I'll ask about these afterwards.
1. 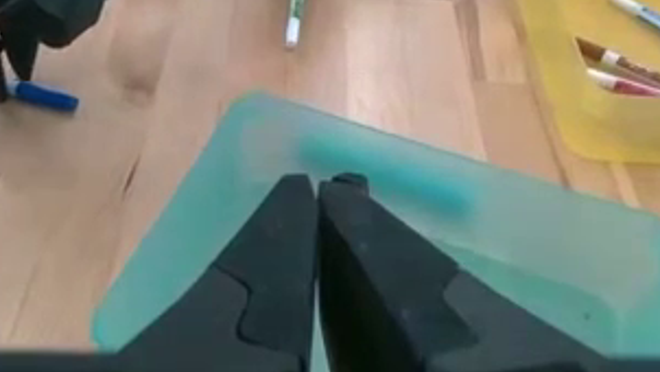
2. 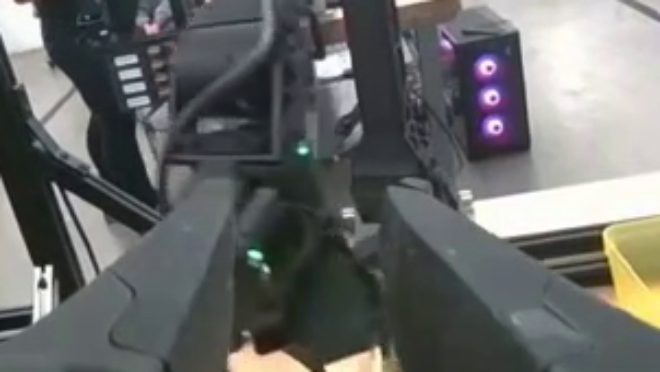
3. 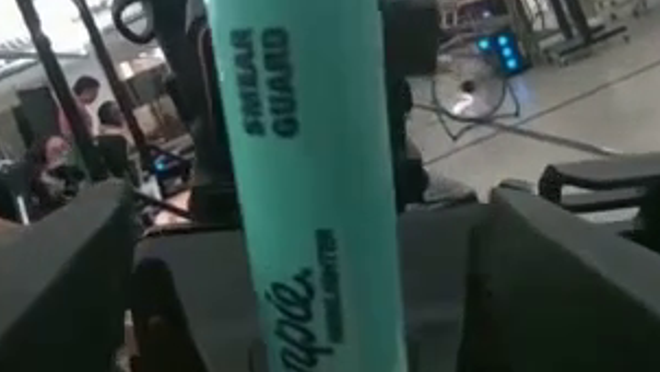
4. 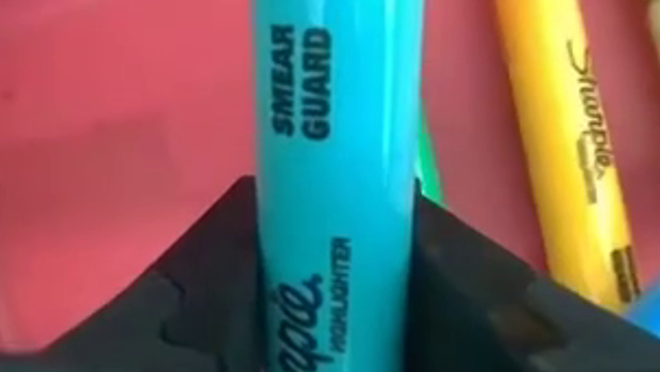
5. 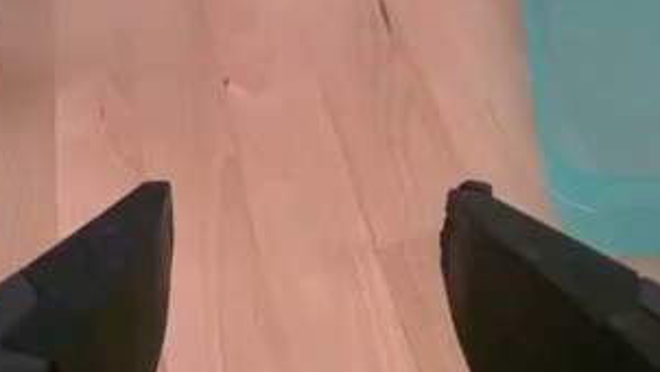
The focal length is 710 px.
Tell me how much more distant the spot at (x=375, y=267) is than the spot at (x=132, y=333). 8.3 inches farther.
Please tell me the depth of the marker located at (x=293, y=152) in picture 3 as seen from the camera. It's about 3.4 inches away.
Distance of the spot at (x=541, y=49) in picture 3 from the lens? Approximately 223.8 inches.
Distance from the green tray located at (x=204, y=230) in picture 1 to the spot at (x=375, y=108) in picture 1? Looks like 6.5 inches.
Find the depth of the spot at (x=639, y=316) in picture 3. Maybe 3.0 inches.
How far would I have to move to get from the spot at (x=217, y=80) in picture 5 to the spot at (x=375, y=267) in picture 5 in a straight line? It's about 5.3 inches.
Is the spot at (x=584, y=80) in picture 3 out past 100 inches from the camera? yes
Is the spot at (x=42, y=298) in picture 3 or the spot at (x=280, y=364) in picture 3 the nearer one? The spot at (x=42, y=298) in picture 3.
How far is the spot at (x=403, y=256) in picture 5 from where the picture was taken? 11.5 inches, roughly.
